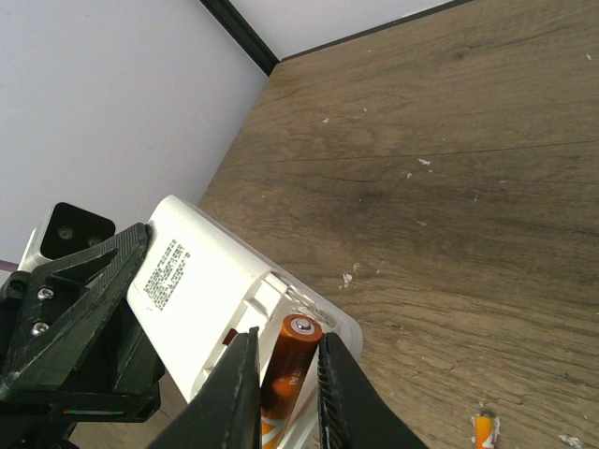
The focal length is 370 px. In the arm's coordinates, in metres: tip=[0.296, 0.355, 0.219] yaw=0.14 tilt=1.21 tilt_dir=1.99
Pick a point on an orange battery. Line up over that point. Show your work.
Orange battery: pixel (296, 345)
Where the gripper would land: (303, 356)
Offset right in the image: about 0.007 m
Offset up in the image: about -0.003 m
Image right, in the arm's axes = (cos(yaw), sin(yaw)) = (cos(0.14), sin(0.14)) = (0.990, 0.140)
Image up, in the arm's axes = (-sin(yaw), cos(yaw)) = (-0.140, 0.990)
Move = offset right * image right + offset up * image up = 0.007 * (0.990, 0.140) + (-0.003) * (-0.140, 0.990) = (0.007, -0.002) m
Target = tip + move = (0.296, 0.355) + (0.007, -0.002) = (0.303, 0.353) m
Length of the move = sqrt(0.007^2 + (-0.002)^2) = 0.007 m
Lined up before moving (within 0.02 m)? 0.007 < 0.02, so yes
